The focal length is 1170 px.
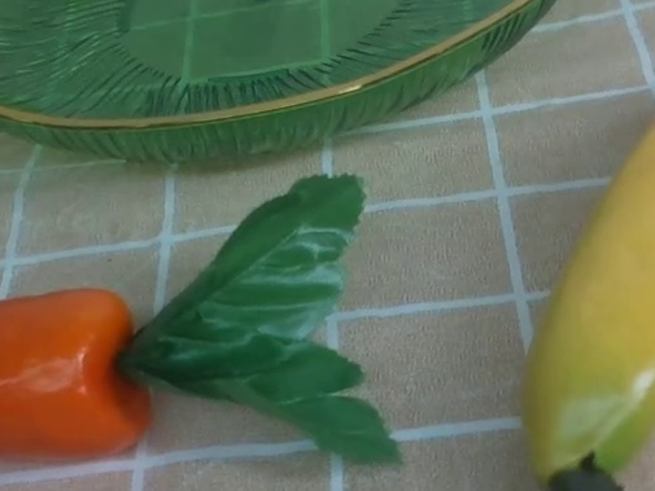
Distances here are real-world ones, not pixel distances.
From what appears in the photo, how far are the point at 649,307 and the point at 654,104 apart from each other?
11.1 centimetres

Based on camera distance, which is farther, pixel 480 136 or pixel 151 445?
pixel 480 136

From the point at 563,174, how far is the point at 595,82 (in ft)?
0.14

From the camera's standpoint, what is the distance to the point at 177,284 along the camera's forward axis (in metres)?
0.32

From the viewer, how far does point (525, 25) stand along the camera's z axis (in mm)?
335

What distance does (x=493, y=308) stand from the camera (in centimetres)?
29.7

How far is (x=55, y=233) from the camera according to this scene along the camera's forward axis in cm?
34.7

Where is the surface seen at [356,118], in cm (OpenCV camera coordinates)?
(0.8, -3.6, 33.6)

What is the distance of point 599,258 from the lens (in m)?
0.26

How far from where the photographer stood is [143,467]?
27.9 centimetres

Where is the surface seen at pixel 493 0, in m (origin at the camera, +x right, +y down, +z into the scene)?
(0.054, -0.080, 0.392)

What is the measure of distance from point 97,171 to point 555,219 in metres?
0.14

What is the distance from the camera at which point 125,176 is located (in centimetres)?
36.0

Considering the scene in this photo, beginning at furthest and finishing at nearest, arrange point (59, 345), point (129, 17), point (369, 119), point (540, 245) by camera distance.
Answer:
1. point (129, 17)
2. point (369, 119)
3. point (540, 245)
4. point (59, 345)

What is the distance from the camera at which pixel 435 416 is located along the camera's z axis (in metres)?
0.28

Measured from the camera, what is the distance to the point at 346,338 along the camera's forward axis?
0.979 feet

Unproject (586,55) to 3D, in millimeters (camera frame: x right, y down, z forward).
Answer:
(79, -58, 366)

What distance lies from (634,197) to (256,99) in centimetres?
14.6

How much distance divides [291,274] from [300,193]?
1.9 centimetres

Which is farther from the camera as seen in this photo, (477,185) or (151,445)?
(477,185)

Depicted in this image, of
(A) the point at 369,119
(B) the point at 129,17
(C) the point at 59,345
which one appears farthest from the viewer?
(B) the point at 129,17

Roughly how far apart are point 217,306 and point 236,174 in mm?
87
